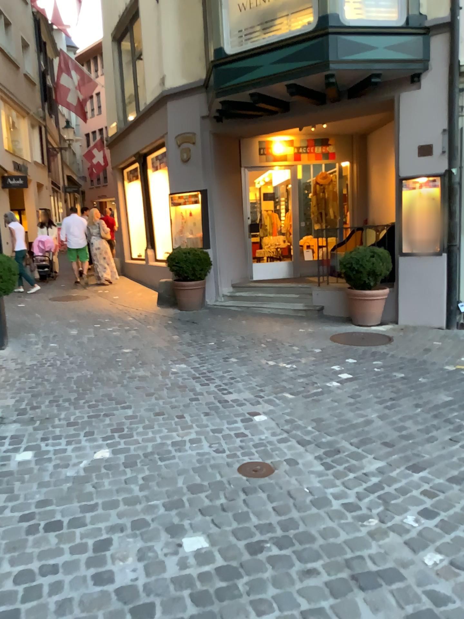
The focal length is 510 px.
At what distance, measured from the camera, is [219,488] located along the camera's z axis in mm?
2658

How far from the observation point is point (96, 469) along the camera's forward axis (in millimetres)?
2875

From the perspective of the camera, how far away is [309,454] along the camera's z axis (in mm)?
3033

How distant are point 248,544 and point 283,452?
95 centimetres

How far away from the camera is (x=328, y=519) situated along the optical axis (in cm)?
234

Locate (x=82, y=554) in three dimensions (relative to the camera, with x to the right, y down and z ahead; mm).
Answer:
(-618, 1042, 2125)

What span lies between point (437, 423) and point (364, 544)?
1.54 m

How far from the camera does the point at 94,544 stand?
219 cm

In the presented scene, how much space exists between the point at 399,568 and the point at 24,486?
1876 mm

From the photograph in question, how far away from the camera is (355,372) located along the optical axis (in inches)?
182

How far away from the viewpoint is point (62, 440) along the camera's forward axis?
328 centimetres

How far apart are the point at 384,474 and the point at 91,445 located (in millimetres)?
1753

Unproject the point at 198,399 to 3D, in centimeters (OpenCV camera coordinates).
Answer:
(-26, 76, 405)

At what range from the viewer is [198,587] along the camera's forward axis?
6.27ft

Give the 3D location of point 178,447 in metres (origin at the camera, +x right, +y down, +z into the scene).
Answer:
(-0.32, 0.90, 3.18)

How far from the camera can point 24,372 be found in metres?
4.84
